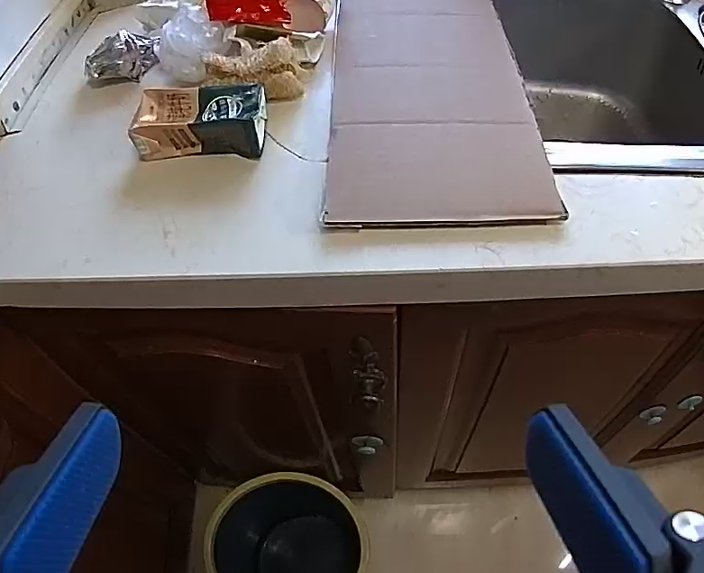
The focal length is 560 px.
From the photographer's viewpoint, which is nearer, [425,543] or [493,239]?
[493,239]

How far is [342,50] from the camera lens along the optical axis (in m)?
0.484

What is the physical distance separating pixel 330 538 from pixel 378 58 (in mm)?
818

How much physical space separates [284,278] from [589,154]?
255 millimetres

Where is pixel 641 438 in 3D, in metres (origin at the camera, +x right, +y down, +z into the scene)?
(0.451, 0.240, 0.756)

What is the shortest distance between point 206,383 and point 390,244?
10.87 inches

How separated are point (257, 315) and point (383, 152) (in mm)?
153

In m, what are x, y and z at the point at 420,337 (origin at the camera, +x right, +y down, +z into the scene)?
(0.056, 0.041, 0.448)

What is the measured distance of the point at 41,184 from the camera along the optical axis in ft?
1.408

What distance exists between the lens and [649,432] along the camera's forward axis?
73.7 centimetres

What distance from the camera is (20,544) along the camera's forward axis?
71 millimetres

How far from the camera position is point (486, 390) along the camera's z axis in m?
0.571

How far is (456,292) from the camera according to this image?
0.370 metres

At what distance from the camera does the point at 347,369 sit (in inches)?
18.62

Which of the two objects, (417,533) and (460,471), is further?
(417,533)

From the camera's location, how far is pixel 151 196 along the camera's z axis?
40.7 cm

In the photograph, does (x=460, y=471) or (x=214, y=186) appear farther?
(x=460, y=471)

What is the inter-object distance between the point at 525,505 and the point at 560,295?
2.468 feet

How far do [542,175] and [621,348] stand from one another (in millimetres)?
219

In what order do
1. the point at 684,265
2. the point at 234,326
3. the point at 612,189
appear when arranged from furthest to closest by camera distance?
the point at 234,326
the point at 612,189
the point at 684,265

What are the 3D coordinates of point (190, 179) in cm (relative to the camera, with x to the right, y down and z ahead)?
(-12.6, -8.3, 41.4)

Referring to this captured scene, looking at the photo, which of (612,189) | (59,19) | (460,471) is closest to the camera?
(612,189)

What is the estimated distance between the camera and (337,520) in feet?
2.995
